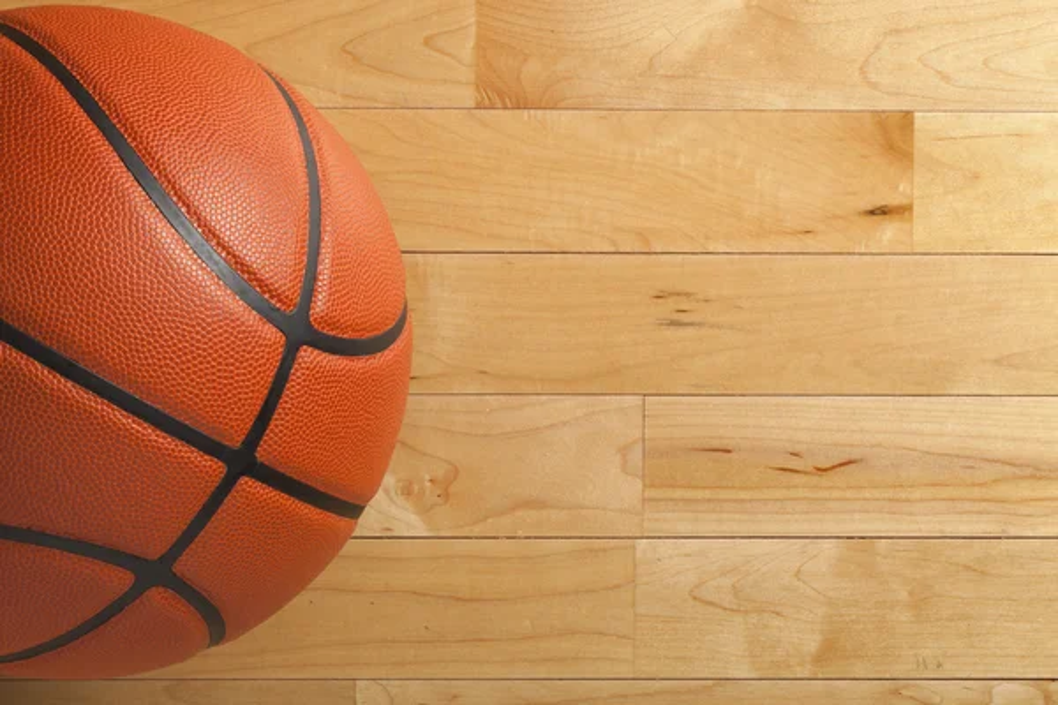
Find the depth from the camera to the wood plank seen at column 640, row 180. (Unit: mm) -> Around 684 mm.
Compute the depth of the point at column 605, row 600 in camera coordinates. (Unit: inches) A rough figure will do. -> Around 27 in.
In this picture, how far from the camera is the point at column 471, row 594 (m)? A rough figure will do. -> Around 0.68 m.
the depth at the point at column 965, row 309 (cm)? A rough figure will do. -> Around 69 cm.
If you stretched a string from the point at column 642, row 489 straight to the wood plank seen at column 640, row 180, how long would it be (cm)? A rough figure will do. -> Around 12 cm.
